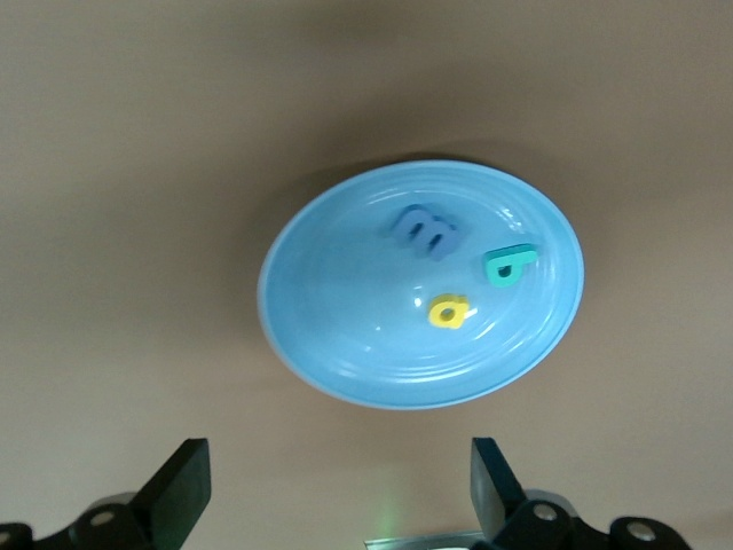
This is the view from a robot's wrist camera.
To get the blue plate @ column 344, row 309 straight ahead of the gripper, up or down in its camera view?
A. down B. up
Answer:
B.
What distance separates the blue plate @ column 344, row 309 from the camera?
A. 301 mm B. 607 mm C. 1221 mm D. 150 mm
Answer:
A.
